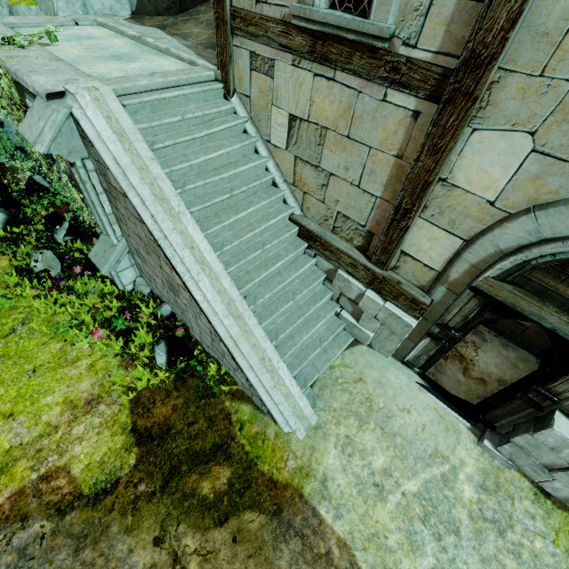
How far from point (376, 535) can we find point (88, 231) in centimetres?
878

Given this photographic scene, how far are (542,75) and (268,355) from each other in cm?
455

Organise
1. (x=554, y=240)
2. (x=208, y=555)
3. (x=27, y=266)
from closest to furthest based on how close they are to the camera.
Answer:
(x=554, y=240), (x=208, y=555), (x=27, y=266)

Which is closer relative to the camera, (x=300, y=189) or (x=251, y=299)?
(x=251, y=299)

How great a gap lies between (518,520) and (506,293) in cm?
363

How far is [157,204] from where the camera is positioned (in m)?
4.12

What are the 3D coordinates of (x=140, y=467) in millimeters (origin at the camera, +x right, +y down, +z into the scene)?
(-2196, 2795, 4352)

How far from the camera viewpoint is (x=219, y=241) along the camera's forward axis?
480cm

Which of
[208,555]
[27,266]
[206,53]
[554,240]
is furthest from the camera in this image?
[27,266]

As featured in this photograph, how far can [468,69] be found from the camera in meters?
2.82

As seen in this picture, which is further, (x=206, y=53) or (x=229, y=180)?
(x=206, y=53)

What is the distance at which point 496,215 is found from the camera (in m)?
3.39

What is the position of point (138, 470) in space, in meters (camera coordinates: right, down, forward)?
(-2.22, 2.83, 4.32)

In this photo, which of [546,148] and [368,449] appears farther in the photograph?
[368,449]

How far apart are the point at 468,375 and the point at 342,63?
19.0ft

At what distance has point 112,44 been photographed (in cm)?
596

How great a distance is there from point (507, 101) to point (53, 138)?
217 inches

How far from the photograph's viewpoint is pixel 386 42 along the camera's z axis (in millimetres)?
3195

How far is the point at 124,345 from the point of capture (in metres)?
5.52

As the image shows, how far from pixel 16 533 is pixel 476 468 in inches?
268

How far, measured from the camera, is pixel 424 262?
4359 mm

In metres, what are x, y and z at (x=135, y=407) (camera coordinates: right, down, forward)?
(-2.56, 2.12, 4.89)

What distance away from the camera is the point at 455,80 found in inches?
116
